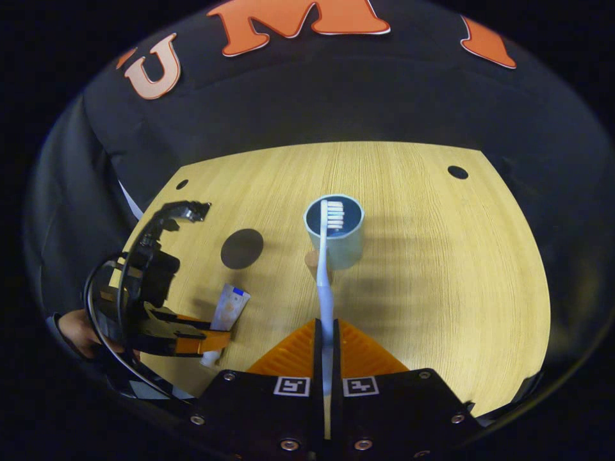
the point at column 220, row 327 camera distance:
242 mm.
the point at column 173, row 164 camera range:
725 mm.
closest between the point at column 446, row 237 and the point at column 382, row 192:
The point at column 446, row 237.
